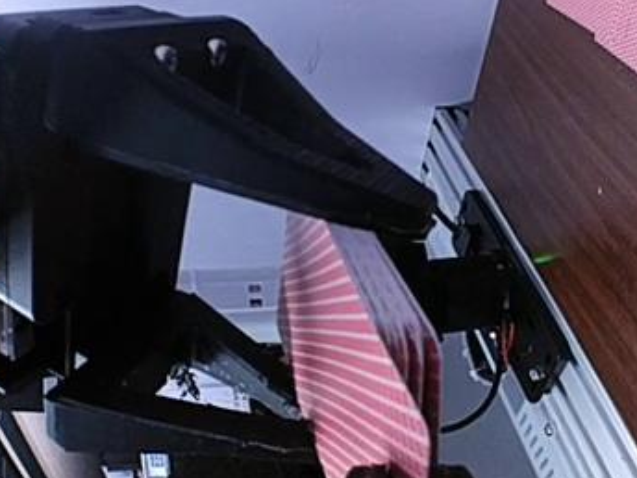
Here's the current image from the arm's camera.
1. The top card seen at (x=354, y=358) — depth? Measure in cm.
10.8
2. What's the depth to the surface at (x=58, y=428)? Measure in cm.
15.0
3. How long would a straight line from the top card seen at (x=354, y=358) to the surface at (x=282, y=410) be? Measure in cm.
6.7
